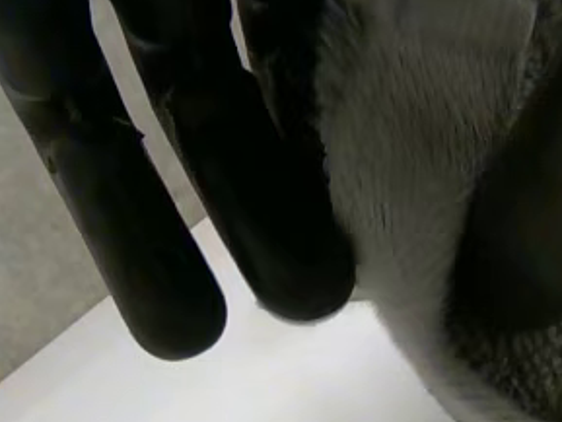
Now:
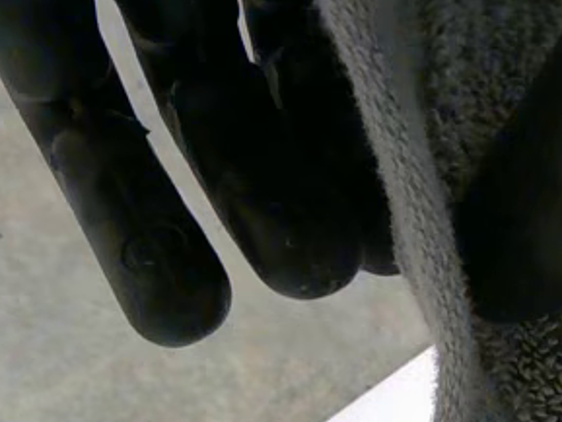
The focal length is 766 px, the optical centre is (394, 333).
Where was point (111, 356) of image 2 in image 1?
[11, 167]
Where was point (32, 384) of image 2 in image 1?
out of view
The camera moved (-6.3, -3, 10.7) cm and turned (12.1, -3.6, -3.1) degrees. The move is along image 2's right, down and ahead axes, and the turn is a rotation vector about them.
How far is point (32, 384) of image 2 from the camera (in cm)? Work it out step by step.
Match in image 1: out of view, so can't triangulate
Depth by eye ≈ 48.1 cm
